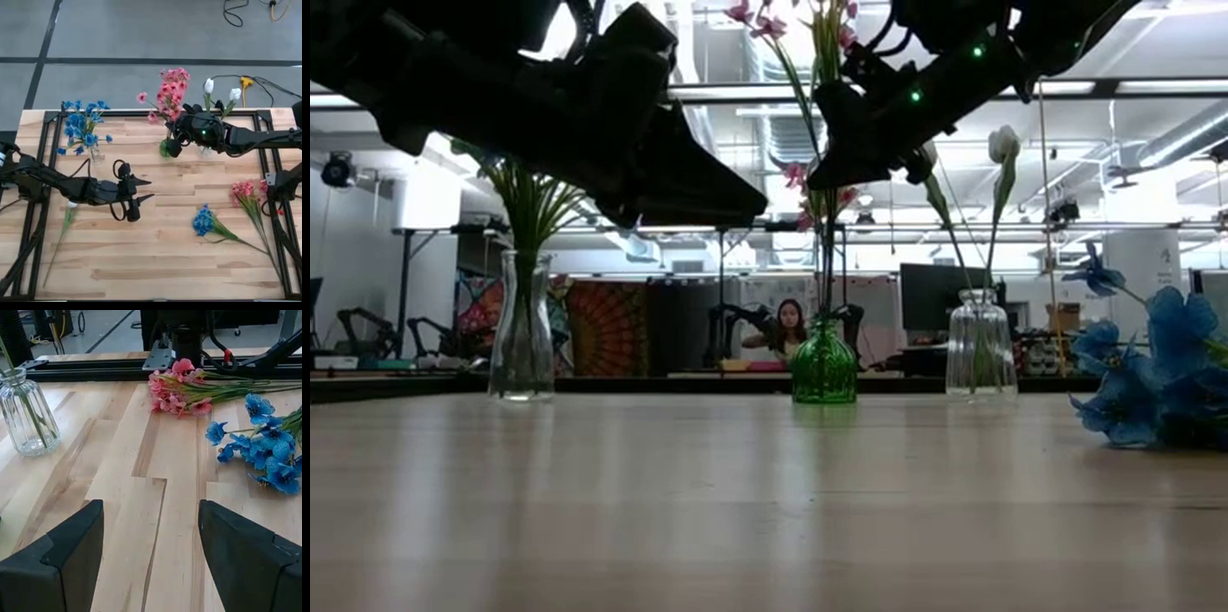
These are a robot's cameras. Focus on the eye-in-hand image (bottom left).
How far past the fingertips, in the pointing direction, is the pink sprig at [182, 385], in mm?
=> 340 millimeters
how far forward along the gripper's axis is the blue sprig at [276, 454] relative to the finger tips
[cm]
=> 16.0 centimeters
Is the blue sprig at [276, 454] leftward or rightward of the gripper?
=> right
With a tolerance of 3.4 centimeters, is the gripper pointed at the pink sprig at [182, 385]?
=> no
